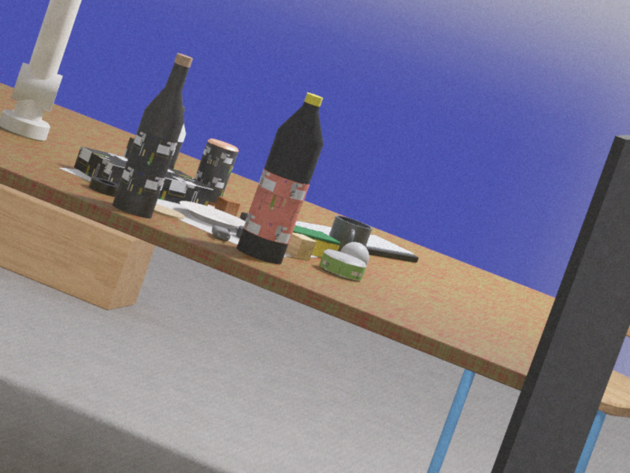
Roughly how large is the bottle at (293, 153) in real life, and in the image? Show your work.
Physical span ≈ 31.5 cm
Edge pixels: (257, 258), (315, 94)
Apparent span = √((315 − 257)² + (258 − 94)²) = 174 px
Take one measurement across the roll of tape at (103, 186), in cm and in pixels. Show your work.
Physical span ≈ 5.2 cm
Edge pixels: (90, 182), (116, 190)
Apparent span = √((116 − 90)² + (190 − 182)²) = 27 px
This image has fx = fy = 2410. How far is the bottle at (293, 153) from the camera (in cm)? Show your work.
Distance from the camera = focal length × physical span / apparent span = 2410 × 31.5 / 174 = 436.3 cm
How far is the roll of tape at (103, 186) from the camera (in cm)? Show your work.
Distance from the camera = focal length × physical span / apparent span = 2410 × 5.2 / 27 = 464.1 cm
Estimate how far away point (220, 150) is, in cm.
483.3
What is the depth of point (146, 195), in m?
4.384
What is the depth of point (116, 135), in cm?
541.1
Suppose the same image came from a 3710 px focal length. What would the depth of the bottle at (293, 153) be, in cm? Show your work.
Distance from the camera = focal length × physical span / apparent span = 3710 × 31.5 / 174 = 671.6 cm
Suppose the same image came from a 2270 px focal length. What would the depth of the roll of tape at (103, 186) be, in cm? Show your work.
Distance from the camera = focal length × physical span / apparent span = 2270 × 5.2 / 27 = 437.2 cm
